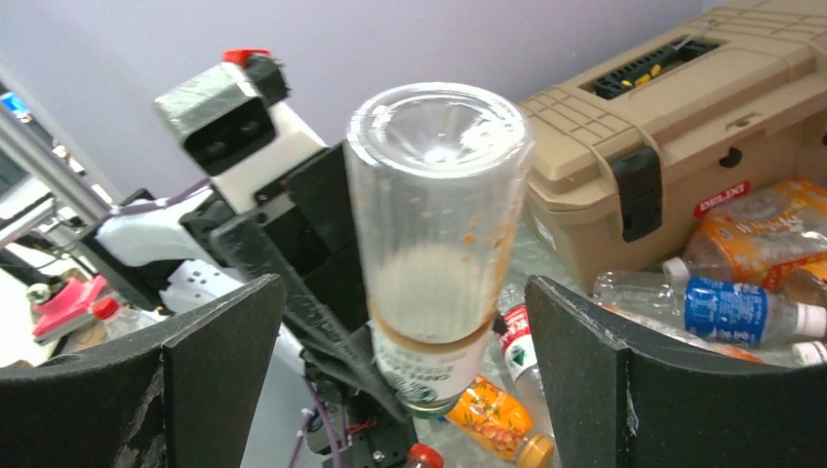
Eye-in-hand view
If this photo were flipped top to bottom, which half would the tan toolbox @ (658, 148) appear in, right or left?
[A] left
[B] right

[B]

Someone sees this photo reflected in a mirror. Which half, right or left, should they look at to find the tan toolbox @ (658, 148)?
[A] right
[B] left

[B]

